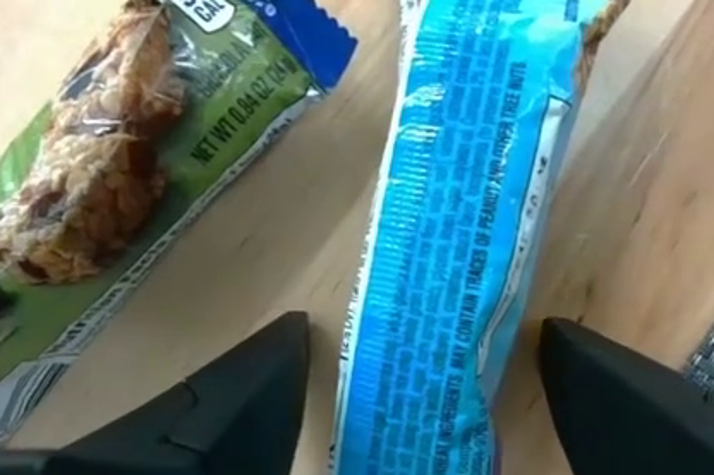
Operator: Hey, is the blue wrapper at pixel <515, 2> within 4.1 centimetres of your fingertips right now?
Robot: nope
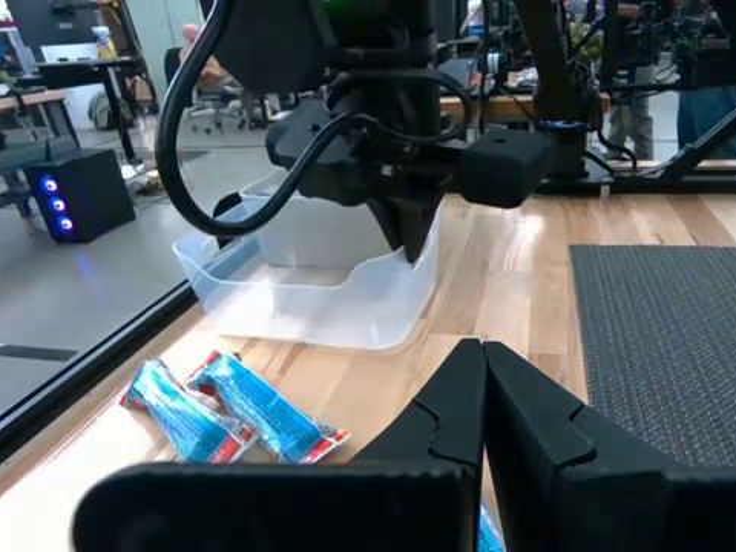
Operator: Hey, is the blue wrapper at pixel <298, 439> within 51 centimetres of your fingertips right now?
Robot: yep
